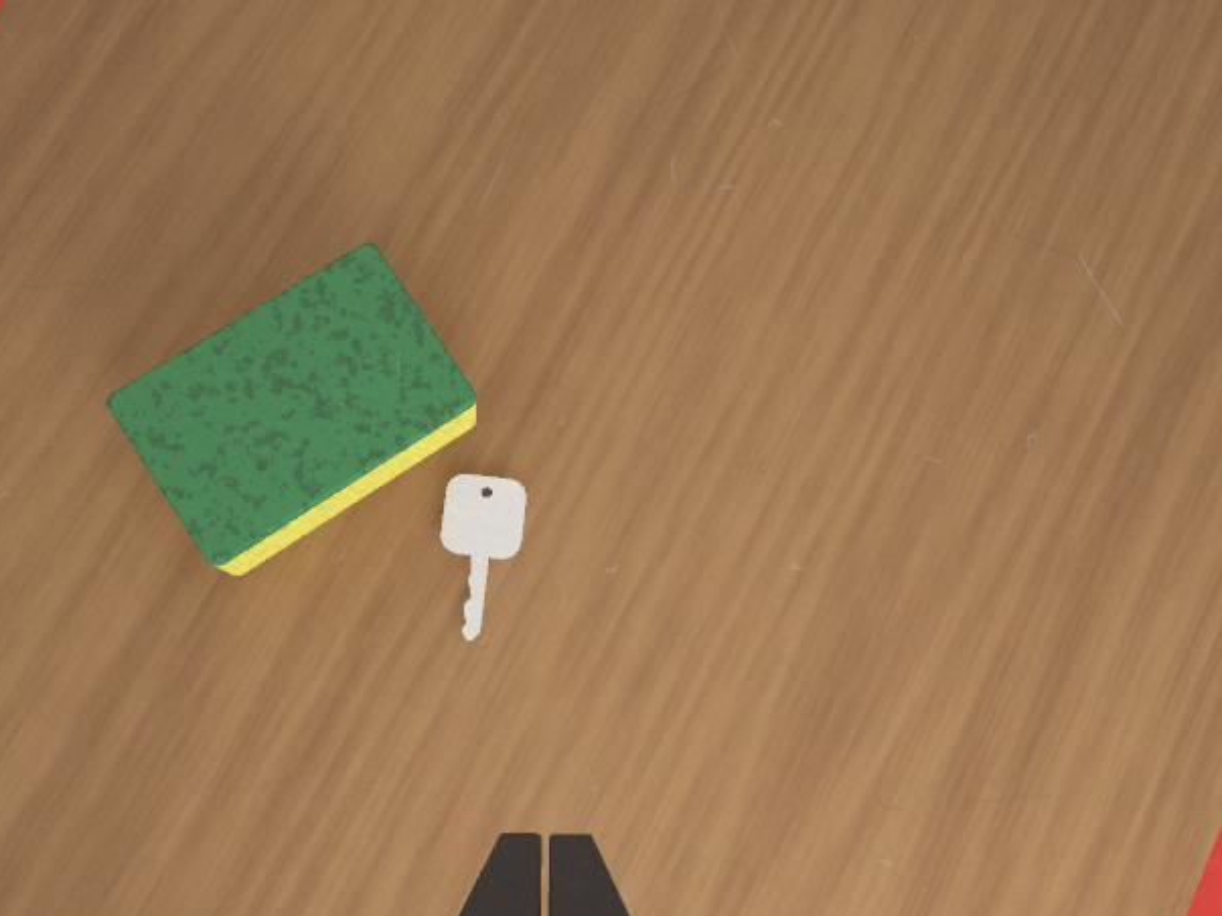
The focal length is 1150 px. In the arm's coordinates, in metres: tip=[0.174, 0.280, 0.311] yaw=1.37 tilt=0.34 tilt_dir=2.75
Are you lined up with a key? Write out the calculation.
Key: at (481, 531)
Going straight down, the gripper lands at: (494, 748)
Offset right in the picture ~ -0.006 m
Offset up in the picture ~ 0.073 m
Picture right, in the arm's axes = (cos(yaw), sin(yaw)) = (cos(1.37), sin(1.37)) = (0.199, 0.980)
Picture up, in the arm's axes = (-sin(yaw), cos(yaw)) = (-0.980, 0.199)
Move = offset right * picture right + offset up * picture up = -0.006 * (0.199, 0.980) + 0.073 * (-0.980, 0.199) = (-0.073, 0.009) m
Goal = tip + move = (0.174, 0.280) + (-0.073, 0.009) = (0.101, 0.289) m
Distance to move = sqrt((-0.073)**2 + 0.009**2) = 0.074 m
Lined up (within 0.02 m)? 0.074 >= 0.02, so no
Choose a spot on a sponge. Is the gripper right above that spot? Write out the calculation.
Sponge: at (294, 410)
Going straight down, the gripper lands at: (494, 748)
Offset right in the picture ~ -0.066 m
Offset up in the picture ~ 0.106 m
Picture right, in the arm's axes = (cos(yaw), sin(yaw)) = (cos(1.37), sin(1.37)) = (0.199, 0.980)
Picture up, in the arm's axes = (-sin(yaw), cos(yaw)) = (-0.980, 0.199)
Move = offset right * picture right + offset up * picture up = -0.066 * (0.199, 0.980) + 0.106 * (-0.980, 0.199) = (-0.117, -0.044) m
Goal = tip + move = (0.174, 0.280) + (-0.117, -0.044) = (0.057, 0.236) m
Distance to move = sqrt((-0.117)**2 + (-0.044)**2) = 0.125 m
Lined up (within 0.02 m)? 0.125 >= 0.02, so no
